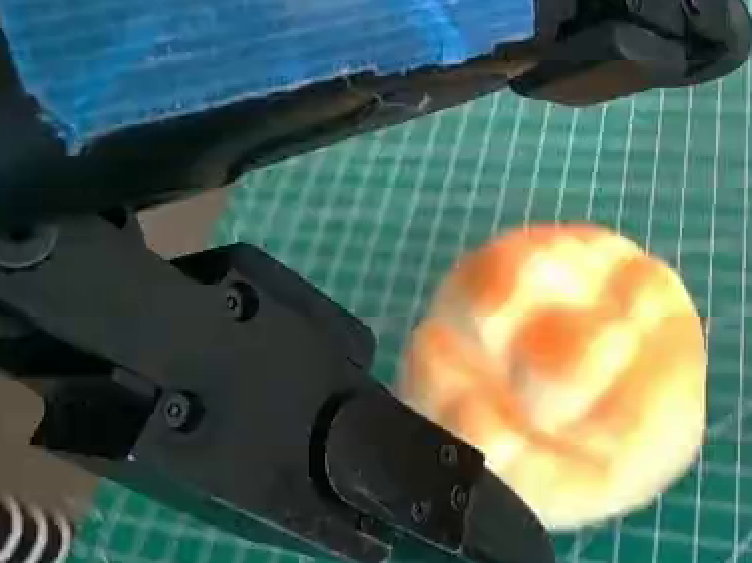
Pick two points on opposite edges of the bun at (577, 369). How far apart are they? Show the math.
Real size ≈ 7.5 cm
Opposite edges: (458, 264), (688, 467)
Size in the image = sqrt((688 - 458)^2 + (467 - 264)^2) = 307 px
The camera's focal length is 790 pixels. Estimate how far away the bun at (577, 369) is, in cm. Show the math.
Distance from the camera = focal length * real size / size in the image = 790 * 7.5 / 307 = 19.3 cm
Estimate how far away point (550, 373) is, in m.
0.18
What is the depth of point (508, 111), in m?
0.28
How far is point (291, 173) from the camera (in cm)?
27.9
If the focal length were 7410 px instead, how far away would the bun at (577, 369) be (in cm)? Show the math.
Distance from the camera = focal length * real size / size in the image = 7410 * 7.5 / 307 = 181.0 cm
